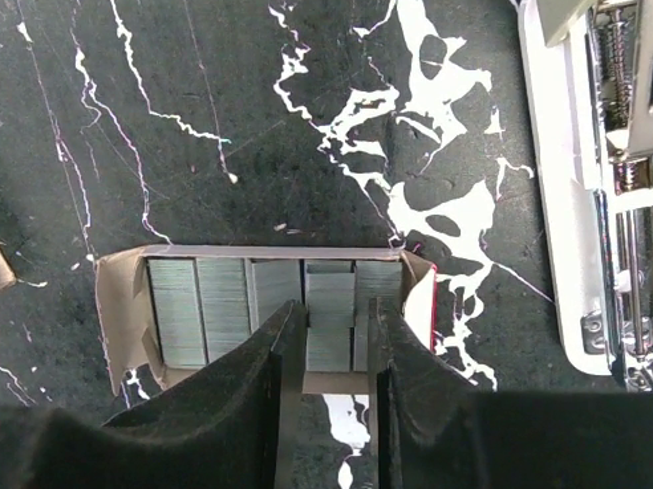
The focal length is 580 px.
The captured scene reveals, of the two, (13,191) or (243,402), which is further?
(13,191)

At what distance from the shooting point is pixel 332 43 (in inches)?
5.33

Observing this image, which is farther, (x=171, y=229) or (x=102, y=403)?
(x=102, y=403)

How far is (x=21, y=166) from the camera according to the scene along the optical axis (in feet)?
0.506

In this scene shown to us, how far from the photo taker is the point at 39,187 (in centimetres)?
15.6

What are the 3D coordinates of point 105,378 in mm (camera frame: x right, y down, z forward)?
(-67, 41, 179)

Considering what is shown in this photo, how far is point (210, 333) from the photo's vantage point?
16.2cm

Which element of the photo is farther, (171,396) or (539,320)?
(539,320)

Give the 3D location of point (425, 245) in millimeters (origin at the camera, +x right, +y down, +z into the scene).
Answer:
(27, 0, 153)

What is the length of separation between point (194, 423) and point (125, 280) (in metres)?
0.087

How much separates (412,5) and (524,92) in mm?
34

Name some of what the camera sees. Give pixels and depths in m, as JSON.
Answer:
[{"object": "staples", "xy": [222, 304], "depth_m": 0.158}]

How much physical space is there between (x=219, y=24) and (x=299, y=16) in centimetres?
1.9

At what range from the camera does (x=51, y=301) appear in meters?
0.170

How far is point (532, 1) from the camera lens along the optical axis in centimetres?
11.9

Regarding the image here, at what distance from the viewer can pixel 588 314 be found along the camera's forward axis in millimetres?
145

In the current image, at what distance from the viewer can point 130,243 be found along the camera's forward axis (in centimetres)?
16.0

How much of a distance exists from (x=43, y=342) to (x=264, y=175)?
0.285 ft
